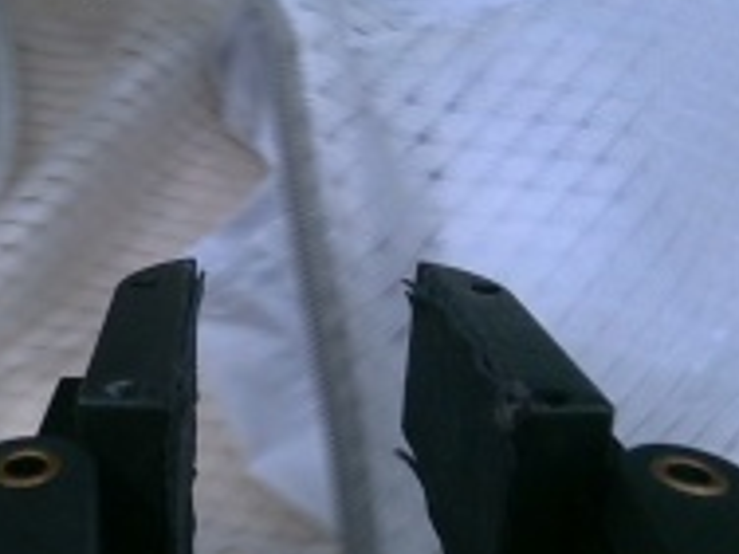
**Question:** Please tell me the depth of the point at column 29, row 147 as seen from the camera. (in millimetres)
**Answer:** About 204 mm.

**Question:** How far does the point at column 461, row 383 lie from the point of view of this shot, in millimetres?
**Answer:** About 80 mm.

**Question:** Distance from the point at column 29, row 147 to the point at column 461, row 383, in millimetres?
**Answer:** About 160 mm.

